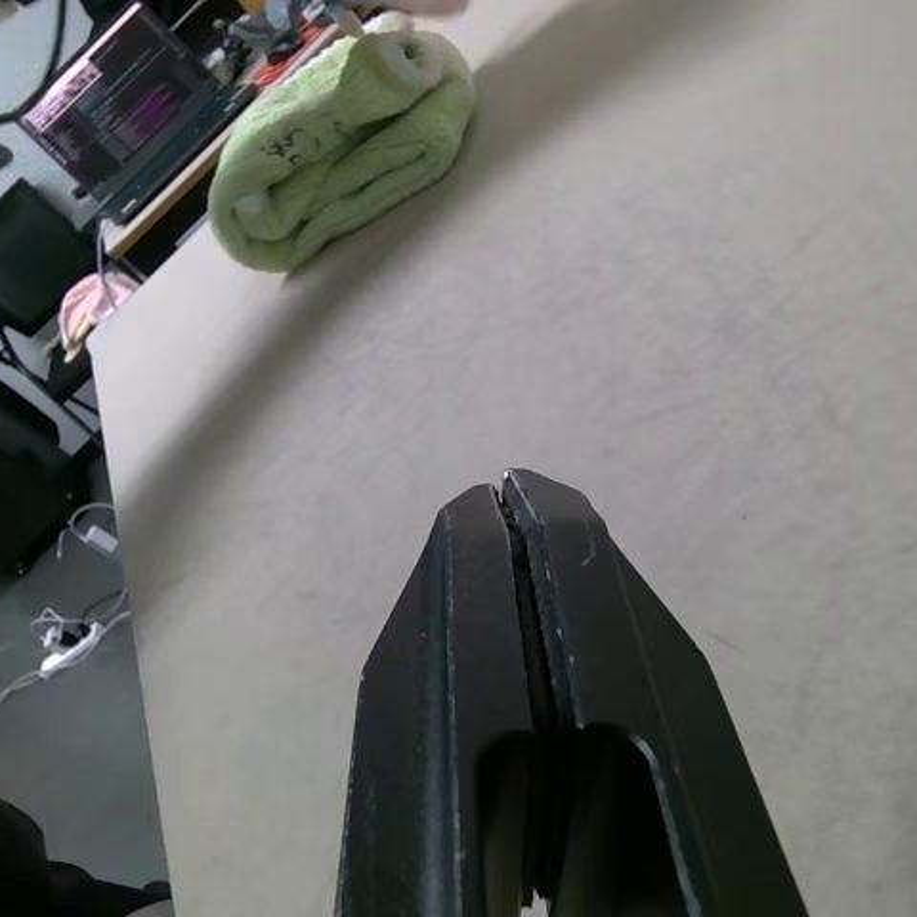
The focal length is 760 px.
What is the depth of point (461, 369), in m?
0.256
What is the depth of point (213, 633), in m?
0.251
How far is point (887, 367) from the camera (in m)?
0.154
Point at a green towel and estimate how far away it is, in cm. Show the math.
Location: (342, 142)
Endpoints: (213, 219), (464, 62)
Apparent span = √((464 - 213)² + (219 - 62)²) = 296 px
Actual span ≈ 15.7 cm
Distance from the camera = focal length · actual span / apparent span = 760 · 15.7 / 296 = 40.3 cm
